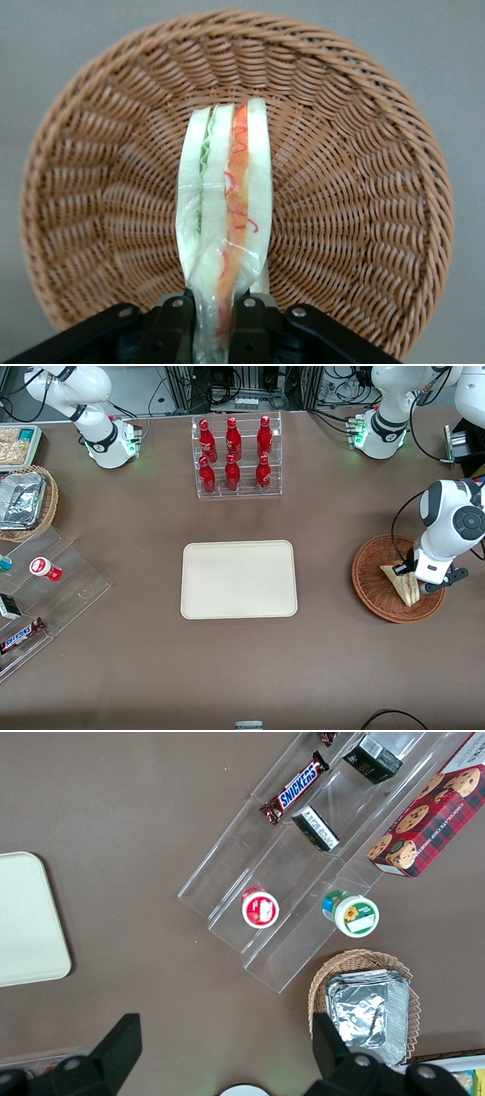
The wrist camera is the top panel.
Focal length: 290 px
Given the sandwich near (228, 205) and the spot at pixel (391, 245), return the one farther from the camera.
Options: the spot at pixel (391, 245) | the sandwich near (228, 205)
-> the spot at pixel (391, 245)
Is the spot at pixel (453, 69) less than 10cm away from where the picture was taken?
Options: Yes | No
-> No
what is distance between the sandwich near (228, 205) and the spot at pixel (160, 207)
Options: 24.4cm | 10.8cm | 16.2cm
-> 10.8cm
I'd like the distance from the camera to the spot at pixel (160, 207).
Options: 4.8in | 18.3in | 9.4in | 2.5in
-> 9.4in
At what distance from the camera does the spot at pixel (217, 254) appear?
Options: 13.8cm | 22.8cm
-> 13.8cm
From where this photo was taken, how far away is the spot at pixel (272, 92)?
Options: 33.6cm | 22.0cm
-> 22.0cm
